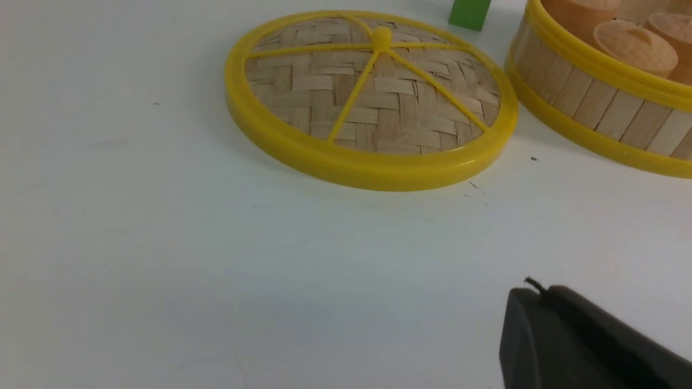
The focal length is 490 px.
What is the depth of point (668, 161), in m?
0.38
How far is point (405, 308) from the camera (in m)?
0.26
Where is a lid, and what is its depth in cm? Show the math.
Pixel: (368, 98)
Edge pixels: (227, 80), (515, 121)
Size in pixels = √((515 − 227)² + (121 − 80)²) = 291 px
Real size ≈ 21.5 cm
Distance = focal length × real size / size in pixels = 490 × 21.5 / 291 = 36.2 cm
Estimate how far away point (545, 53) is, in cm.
39.9
